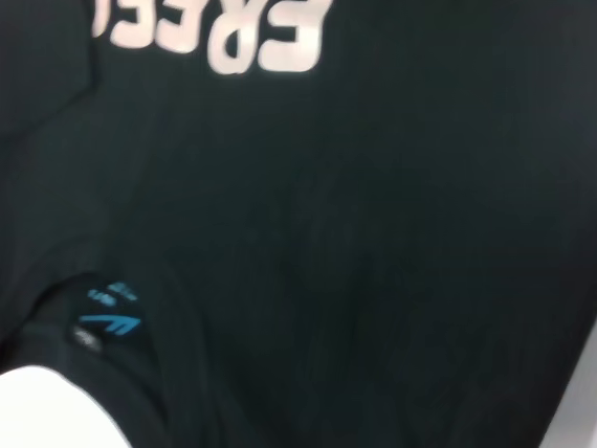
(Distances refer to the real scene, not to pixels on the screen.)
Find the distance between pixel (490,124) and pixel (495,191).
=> approx 2.4 centimetres
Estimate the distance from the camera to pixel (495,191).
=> 22.2 centimetres.
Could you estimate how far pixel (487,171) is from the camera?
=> It's roughly 22.3 centimetres from the lens.
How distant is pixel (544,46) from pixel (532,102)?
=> That's roughly 1.9 centimetres.
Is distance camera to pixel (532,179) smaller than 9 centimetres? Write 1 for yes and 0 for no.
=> 0
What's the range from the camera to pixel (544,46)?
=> I'd say 21.6 centimetres.
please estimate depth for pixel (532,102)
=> It's roughly 21.8 centimetres from the lens.
